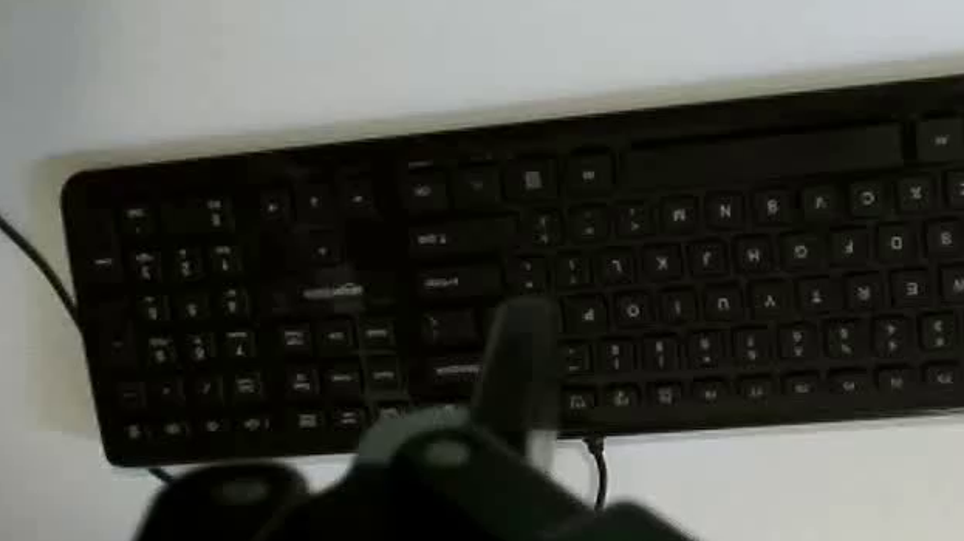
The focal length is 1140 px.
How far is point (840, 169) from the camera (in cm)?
44.9
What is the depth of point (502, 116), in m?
0.48
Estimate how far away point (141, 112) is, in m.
0.51
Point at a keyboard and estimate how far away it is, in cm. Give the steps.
Pixel: (827, 254)
Opposite edges: (588, 116), (620, 433)
Span in the image = sqrt((620 - 588)^2 + (433 - 116)^2) = 319 px
True span ≈ 13.6 cm
Distance = focal length * true span / span in the image = 1140 * 13.6 / 319 = 48.6 cm
